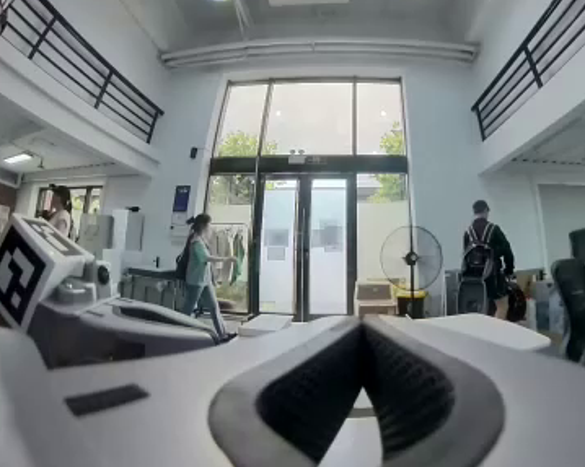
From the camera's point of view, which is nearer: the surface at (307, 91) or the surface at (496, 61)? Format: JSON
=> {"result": "surface at (496, 61)"}
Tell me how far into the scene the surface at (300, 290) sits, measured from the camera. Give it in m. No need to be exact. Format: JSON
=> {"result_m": 4.0}
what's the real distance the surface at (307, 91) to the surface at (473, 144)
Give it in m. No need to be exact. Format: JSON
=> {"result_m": 3.4}
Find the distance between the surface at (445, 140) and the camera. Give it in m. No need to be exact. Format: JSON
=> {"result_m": 3.5}
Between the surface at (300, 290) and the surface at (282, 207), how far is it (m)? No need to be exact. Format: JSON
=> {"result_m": 1.4}
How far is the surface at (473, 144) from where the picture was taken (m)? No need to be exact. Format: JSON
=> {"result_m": 3.3}
